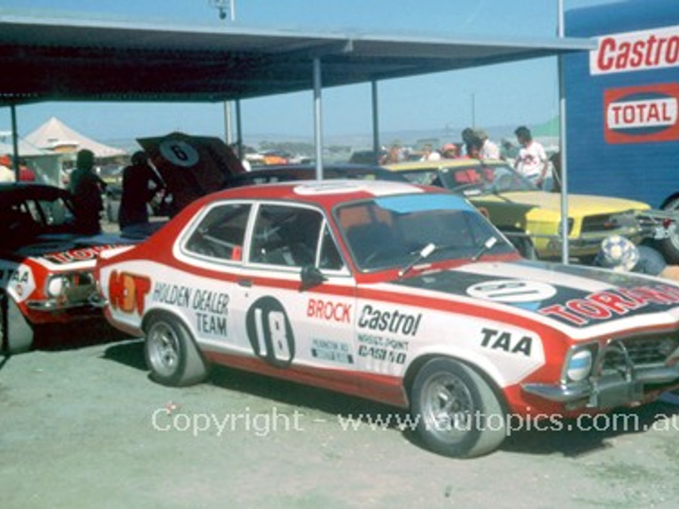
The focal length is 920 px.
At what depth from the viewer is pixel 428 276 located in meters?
5.82

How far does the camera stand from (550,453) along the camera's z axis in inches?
213

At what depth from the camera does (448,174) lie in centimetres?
1165

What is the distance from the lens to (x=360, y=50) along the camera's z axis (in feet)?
28.6

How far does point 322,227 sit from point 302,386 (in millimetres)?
1596

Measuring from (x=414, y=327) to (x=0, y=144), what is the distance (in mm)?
33447

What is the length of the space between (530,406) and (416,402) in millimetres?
754

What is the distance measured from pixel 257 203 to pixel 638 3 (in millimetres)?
8814

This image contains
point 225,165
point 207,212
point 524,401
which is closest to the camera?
point 524,401

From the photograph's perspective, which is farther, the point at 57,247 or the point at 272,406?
the point at 57,247

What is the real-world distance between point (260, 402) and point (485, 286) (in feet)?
6.87

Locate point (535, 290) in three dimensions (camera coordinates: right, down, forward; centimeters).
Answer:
(116, 21, 543)

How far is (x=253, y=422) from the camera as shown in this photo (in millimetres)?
6239

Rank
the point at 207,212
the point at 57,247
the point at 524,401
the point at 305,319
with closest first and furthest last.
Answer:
the point at 524,401, the point at 305,319, the point at 207,212, the point at 57,247

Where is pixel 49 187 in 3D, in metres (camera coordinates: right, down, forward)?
(-3.03, -0.70, 9.68)

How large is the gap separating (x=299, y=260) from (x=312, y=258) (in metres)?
0.14

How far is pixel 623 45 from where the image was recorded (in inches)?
519

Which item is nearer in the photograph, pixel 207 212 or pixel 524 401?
pixel 524 401

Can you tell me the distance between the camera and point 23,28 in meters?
6.81

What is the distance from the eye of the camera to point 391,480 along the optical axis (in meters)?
5.02

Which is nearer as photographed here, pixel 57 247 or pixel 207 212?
pixel 207 212

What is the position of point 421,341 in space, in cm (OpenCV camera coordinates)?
(47, 50, 528)

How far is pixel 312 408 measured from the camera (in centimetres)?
652
